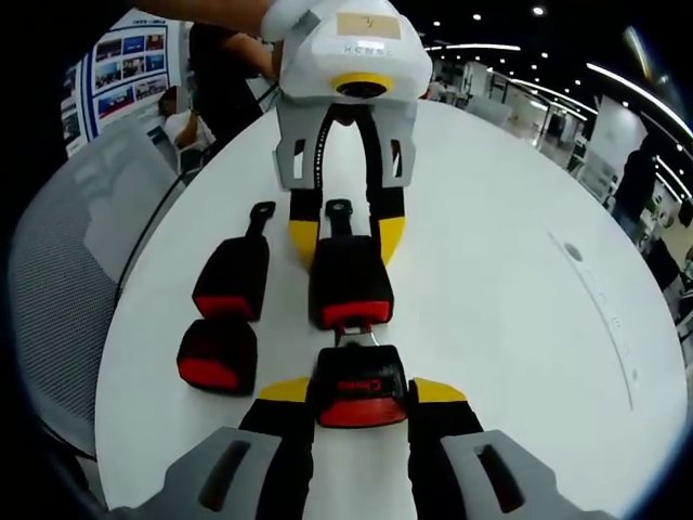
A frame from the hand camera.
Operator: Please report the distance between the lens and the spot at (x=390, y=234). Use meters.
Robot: Depth: 0.172 m.
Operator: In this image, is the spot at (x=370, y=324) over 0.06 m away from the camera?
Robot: Yes.
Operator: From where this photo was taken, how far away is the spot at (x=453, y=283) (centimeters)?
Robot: That's 18.8 cm.
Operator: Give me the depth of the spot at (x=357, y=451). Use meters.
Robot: Approximately 0.104 m.
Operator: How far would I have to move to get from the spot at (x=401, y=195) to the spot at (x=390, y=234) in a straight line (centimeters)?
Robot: Best guess: 3.1 cm.
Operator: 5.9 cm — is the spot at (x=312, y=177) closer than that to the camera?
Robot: No.
